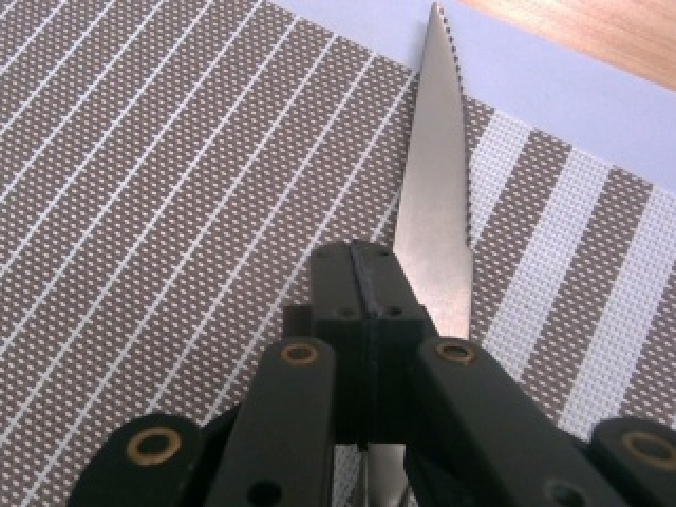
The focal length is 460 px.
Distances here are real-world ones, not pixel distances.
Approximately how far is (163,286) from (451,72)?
96mm

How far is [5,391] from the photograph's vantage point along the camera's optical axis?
10.1cm

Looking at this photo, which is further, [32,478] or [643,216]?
[643,216]

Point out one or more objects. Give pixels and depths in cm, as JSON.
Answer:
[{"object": "steel knife", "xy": [434, 212], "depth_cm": 12.0}]

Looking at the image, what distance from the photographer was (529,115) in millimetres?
131

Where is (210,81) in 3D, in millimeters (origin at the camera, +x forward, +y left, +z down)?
(126, 36, -48)

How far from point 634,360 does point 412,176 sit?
0.229ft

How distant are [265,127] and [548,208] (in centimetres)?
7.8

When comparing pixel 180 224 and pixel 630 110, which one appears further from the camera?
pixel 630 110

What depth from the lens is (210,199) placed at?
117 millimetres

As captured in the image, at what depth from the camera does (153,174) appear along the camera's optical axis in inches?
4.61

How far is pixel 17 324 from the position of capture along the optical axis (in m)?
0.105

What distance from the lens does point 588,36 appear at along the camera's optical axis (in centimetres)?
14.1

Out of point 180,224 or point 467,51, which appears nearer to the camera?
point 180,224

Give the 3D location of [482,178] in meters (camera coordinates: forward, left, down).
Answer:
(0.125, -0.038, -0.020)

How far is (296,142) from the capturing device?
123 millimetres

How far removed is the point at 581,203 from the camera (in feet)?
0.412

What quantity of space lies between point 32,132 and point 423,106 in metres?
0.106
